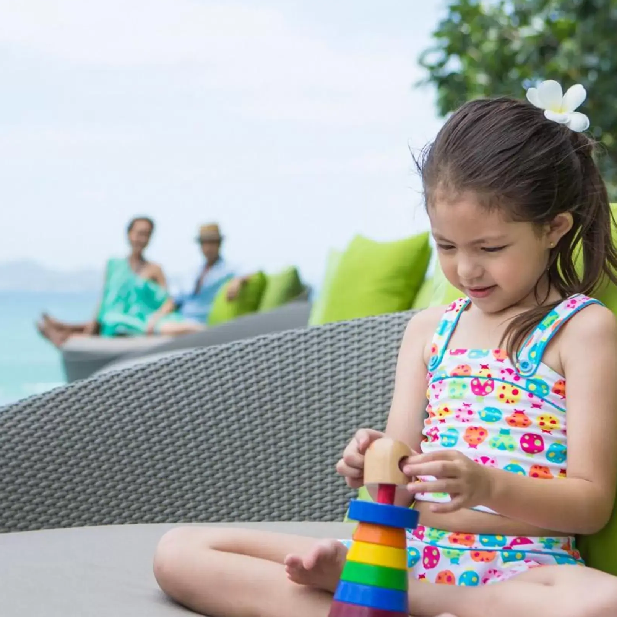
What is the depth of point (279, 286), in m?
5.652
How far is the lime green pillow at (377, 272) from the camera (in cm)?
303.5
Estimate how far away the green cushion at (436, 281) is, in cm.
171.6
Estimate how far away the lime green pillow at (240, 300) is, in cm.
589.1
